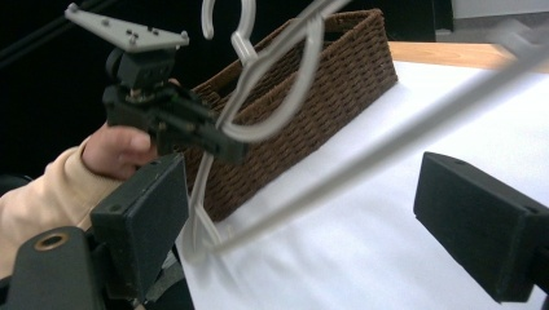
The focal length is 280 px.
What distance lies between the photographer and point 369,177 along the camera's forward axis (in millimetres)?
346

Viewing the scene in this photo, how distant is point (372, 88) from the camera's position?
0.441 m

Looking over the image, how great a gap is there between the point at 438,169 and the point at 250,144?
31.0 cm

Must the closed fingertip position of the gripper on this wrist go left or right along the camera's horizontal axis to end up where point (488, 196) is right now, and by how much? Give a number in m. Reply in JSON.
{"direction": "right", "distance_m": 0.044}

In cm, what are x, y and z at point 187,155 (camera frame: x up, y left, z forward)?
(-0.1, 10.8, 35.0)

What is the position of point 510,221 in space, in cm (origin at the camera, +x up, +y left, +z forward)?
(-1.5, -5.4, 6.4)

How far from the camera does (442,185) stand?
85 millimetres

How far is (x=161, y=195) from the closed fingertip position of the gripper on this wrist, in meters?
0.053

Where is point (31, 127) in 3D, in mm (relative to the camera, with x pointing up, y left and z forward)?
(88, 776, 894)

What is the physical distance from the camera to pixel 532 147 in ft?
0.919

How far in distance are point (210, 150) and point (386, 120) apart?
0.280 m

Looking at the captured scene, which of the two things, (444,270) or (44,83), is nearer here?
(444,270)

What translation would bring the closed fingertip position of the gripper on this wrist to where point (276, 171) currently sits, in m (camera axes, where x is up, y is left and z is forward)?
(-0.018, 0.005, 0.304)

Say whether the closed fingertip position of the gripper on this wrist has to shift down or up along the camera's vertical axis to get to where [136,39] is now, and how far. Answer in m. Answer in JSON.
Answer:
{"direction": "up", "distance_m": 0.104}

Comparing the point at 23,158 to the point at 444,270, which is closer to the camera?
the point at 444,270

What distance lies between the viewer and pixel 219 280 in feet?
1.101

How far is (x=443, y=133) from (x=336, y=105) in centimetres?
14.8

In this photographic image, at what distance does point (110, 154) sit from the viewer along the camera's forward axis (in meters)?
0.264

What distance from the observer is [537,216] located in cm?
6.0

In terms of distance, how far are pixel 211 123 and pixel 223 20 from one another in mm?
921

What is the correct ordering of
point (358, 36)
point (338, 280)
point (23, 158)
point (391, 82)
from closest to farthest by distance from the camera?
1. point (338, 280)
2. point (358, 36)
3. point (391, 82)
4. point (23, 158)

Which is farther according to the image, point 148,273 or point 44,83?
point 44,83

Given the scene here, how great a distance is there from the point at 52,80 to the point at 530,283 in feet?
3.687

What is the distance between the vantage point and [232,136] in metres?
0.235

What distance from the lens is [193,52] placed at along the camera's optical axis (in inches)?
40.63

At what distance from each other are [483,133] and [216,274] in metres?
0.354

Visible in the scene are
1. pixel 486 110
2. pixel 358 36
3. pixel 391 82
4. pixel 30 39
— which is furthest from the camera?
pixel 30 39
